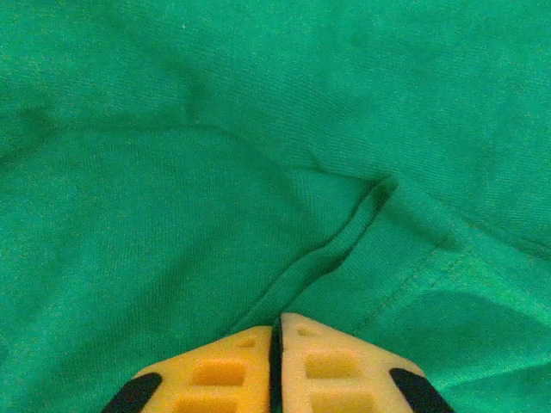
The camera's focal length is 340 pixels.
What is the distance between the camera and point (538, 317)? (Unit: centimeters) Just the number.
9.0
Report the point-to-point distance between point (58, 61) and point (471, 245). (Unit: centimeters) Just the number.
11.5
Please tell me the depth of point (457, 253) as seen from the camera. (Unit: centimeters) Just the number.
8.7
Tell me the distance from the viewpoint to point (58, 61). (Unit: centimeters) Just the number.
8.3
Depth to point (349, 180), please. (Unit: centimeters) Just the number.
9.2
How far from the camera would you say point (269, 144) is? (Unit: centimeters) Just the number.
9.0
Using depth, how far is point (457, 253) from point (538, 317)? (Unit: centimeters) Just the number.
2.9
